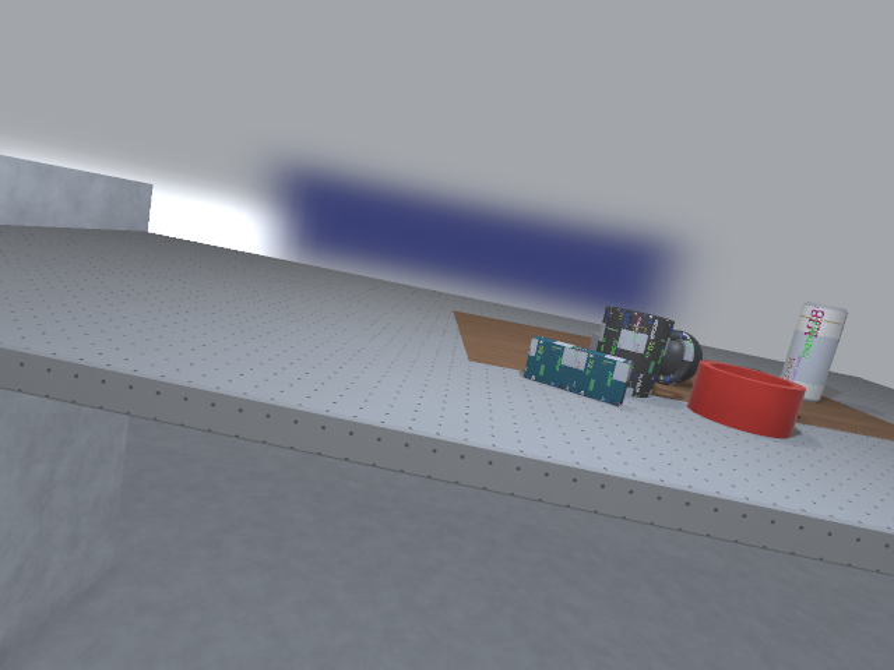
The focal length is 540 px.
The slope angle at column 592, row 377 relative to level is 90°.
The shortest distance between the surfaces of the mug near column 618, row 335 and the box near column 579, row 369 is 0.038 m.
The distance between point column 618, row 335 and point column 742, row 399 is 0.126 m.
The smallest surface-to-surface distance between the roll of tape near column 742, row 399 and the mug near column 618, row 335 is 0.006 m.
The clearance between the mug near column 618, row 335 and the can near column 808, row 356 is 0.293 m.
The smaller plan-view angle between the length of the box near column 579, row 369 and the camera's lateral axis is 28°.
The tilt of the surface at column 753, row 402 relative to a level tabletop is 90°.
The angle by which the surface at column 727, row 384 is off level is 90°.
